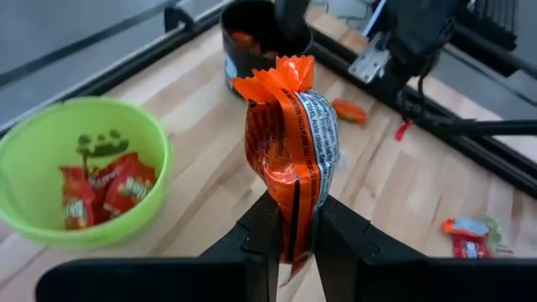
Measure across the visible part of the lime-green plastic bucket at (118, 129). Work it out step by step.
Real size ≈ 15.1 cm
Edges: (85, 97), (85, 247)
Apparent size = 247 − 97 = 150 px
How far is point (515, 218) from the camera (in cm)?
47.5
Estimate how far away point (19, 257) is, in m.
0.30
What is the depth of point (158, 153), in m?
0.32
